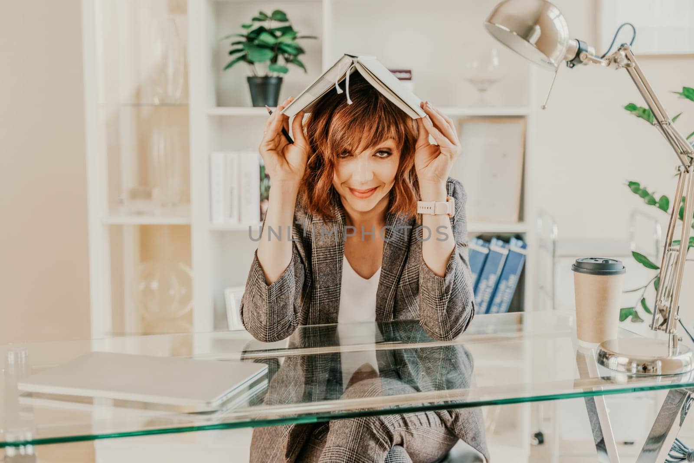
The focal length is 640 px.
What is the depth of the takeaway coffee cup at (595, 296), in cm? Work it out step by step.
Opposite edges: (597, 257), (597, 345)
Real size ≈ 14.6 cm
Size in pixels = 345 − 257 = 88 px
Depth = focal length × real size / size in pixels = 640 × 14.6 / 88 = 106.2 cm
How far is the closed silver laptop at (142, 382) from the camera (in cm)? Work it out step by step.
Opposite edges: (29, 374), (245, 388)
Real size ≈ 30.7 cm
Size in pixels = √((245 − 29)² + (388 − 374)²) = 216 px
Depth = focal length × real size / size in pixels = 640 × 30.7 / 216 = 91.0 cm
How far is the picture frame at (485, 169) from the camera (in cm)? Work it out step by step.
Opposite edges: (491, 116), (487, 222)
Real size ≈ 36.8 cm
Size in pixels = √((491 − 487)² + (222 − 116)²) = 106 px
Depth = focal length × real size / size in pixels = 640 × 36.8 / 106 = 222.2 cm
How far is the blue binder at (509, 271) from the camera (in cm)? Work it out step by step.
Opposite edges: (521, 240), (496, 313)
Real size ≈ 26.5 cm
Size in pixels = √((521 − 496)² + (313 − 240)²) = 77 px
Depth = focal length × real size / size in pixels = 640 × 26.5 / 77 = 220.3 cm
